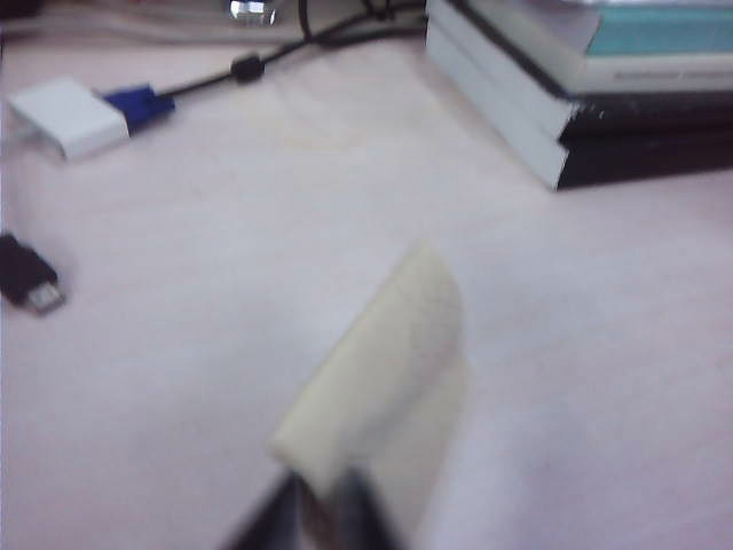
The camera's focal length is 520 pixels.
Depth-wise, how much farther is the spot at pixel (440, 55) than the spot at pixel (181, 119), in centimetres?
10.9
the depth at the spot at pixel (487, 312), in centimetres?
26.3
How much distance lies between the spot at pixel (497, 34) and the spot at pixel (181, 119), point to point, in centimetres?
23.7
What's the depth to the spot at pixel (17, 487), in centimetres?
17.5
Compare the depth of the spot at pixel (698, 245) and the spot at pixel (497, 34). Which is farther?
spot at pixel (497, 34)
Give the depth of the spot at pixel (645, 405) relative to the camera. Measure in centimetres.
23.8
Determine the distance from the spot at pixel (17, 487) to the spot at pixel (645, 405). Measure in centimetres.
25.2
